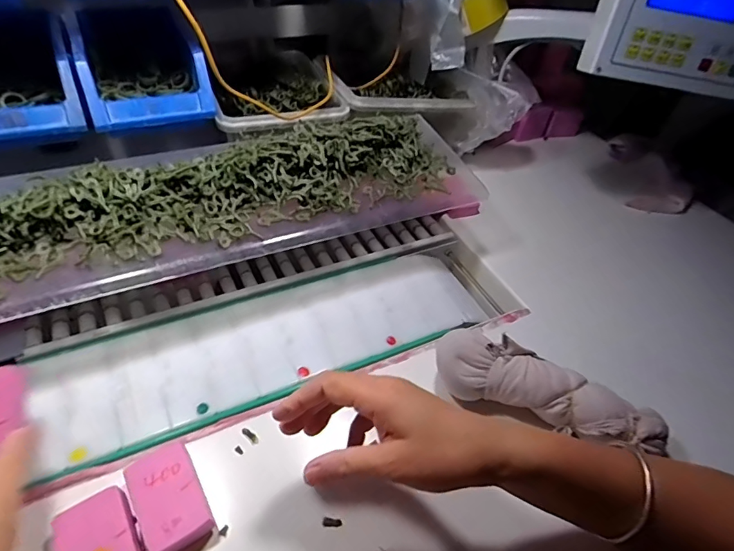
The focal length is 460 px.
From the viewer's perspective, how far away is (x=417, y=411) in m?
0.287

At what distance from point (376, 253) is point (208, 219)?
0.705 feet

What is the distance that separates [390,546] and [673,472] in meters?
0.212

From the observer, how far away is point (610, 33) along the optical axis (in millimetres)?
489

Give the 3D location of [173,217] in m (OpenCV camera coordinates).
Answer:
(-0.171, -0.051, 0.409)

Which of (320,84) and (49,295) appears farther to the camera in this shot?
(320,84)

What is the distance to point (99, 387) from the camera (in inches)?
15.85

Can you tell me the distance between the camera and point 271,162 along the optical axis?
0.448 m

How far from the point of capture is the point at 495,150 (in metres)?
0.774

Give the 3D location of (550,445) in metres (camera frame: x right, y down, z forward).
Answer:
(0.115, 0.106, 0.289)

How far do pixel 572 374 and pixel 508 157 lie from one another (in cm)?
46.1

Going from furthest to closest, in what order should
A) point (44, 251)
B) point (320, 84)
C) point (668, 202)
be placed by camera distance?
1. point (668, 202)
2. point (320, 84)
3. point (44, 251)

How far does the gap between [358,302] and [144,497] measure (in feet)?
0.844

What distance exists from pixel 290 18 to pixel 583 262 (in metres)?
0.642

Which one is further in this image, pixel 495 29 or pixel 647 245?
pixel 647 245

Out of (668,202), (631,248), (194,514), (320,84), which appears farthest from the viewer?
(631,248)

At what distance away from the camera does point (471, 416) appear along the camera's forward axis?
295 millimetres

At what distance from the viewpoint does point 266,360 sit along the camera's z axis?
1.456 feet

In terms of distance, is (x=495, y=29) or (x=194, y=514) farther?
(x=495, y=29)

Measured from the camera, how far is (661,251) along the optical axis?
778 millimetres

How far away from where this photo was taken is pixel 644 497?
29.6 cm

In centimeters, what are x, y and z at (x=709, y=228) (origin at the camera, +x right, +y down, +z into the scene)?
(53.5, -7.4, 72.4)

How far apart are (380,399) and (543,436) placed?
106 mm
